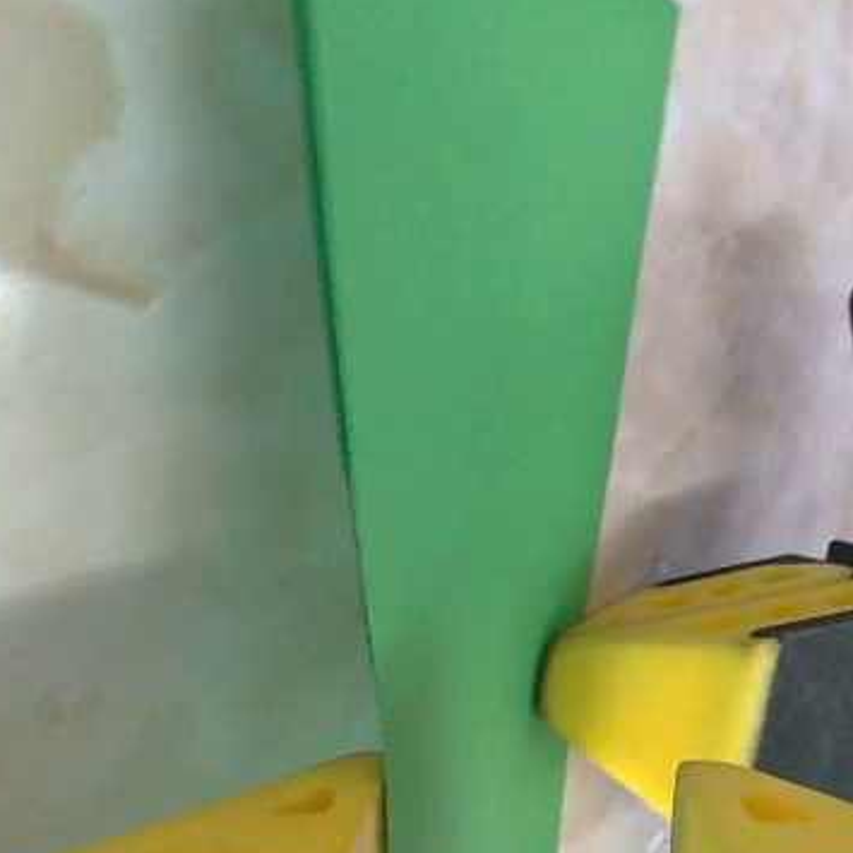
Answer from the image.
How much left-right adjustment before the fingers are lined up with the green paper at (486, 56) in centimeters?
Just about 0.7cm left.
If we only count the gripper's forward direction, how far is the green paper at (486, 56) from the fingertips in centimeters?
5.7cm along the approach axis.
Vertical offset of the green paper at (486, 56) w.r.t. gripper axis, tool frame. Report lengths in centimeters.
Roughly 6.6cm up.
